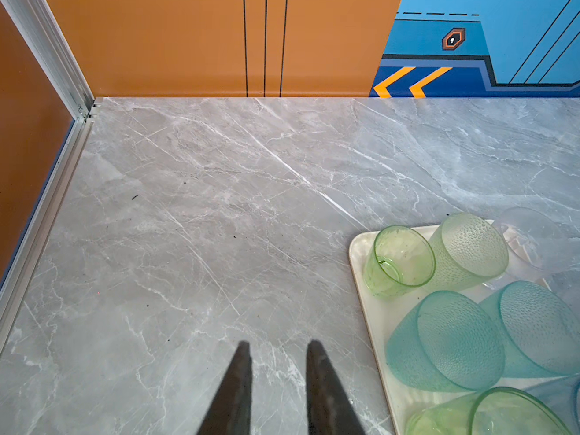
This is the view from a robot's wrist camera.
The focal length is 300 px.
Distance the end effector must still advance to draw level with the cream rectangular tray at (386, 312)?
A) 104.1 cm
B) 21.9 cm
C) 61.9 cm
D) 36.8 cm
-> B)
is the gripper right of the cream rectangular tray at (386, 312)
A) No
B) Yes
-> A)
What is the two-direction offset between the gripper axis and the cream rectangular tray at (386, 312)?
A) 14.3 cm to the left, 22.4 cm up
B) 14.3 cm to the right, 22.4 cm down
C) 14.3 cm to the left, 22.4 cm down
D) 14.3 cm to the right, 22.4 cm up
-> B)
